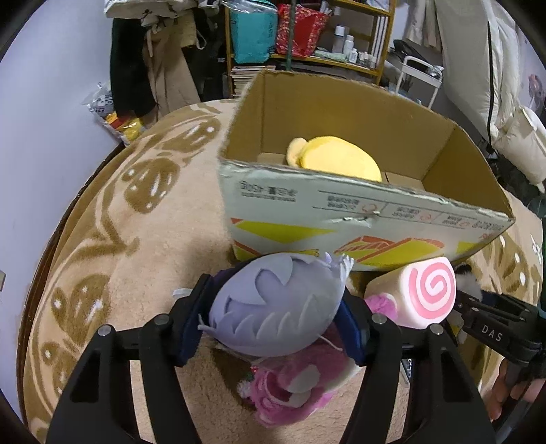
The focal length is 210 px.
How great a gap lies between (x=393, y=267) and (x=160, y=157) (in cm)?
32.3

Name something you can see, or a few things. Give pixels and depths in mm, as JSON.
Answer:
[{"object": "beige carpet", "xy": [143, 239], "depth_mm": 190}, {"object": "pink plush", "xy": [290, 393], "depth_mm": 90}, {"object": "yellow plush", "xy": [336, 159], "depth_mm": 185}, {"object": "lavender plush", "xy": [278, 307], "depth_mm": 76}, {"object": "pink-swirl roll cushion", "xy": [421, 294], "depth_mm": 114}]

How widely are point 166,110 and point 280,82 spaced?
2.943 ft

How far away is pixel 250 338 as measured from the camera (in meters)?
0.073

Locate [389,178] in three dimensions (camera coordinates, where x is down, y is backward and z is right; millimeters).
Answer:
(-58, -240, 156)

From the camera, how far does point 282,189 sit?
0.091m

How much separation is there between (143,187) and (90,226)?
94 mm

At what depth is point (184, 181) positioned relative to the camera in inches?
9.41

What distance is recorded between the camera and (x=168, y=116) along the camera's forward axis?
38.5 centimetres

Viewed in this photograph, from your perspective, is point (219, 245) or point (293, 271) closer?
point (293, 271)

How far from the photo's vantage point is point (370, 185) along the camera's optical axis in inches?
3.22

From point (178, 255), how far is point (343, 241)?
14.2 centimetres

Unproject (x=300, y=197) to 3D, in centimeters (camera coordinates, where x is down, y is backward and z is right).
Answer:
(-1.1, -9.5, 1.4)

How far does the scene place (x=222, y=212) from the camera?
209mm

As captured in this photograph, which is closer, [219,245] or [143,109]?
[219,245]

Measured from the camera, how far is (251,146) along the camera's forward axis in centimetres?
17.2

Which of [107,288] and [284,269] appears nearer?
[284,269]

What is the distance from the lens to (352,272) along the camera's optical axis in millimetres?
178
